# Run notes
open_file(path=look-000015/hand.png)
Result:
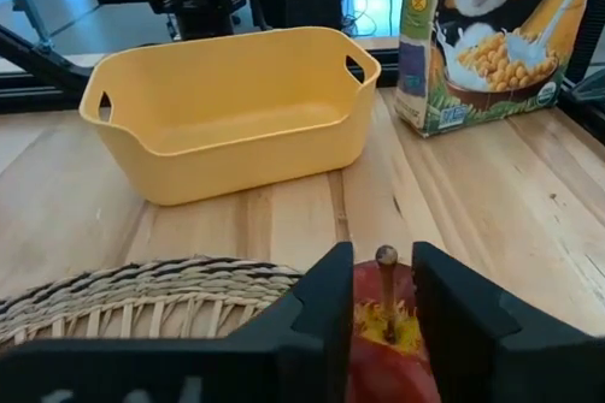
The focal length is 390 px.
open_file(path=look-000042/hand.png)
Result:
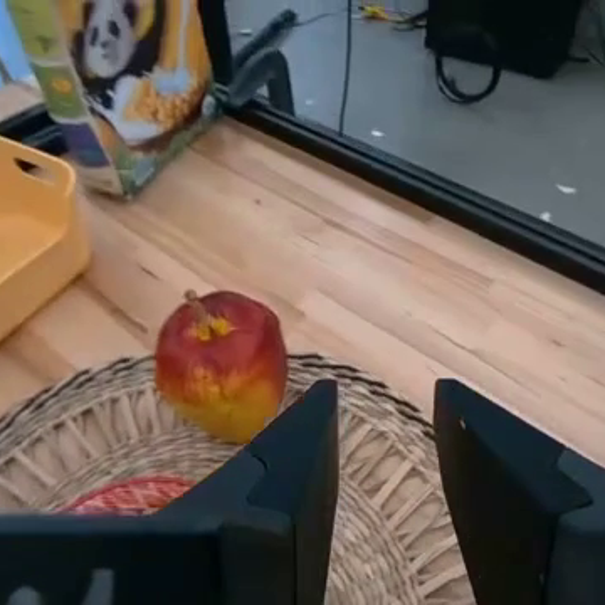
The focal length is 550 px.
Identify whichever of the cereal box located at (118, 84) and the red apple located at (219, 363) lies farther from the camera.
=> The cereal box.
